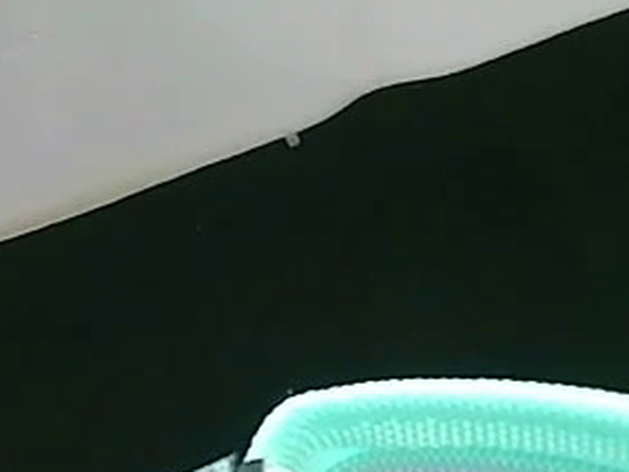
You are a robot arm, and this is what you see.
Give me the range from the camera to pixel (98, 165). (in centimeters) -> It's about 60.0 centimeters away.
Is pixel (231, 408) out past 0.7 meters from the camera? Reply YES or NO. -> NO
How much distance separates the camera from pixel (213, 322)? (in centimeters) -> I'd estimate 49.4 centimeters.
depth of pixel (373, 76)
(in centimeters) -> 54.5 centimeters, roughly.
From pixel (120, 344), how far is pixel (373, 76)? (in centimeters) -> They're about 19.4 centimeters apart.
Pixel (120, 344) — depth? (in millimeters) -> That's 513 millimeters.
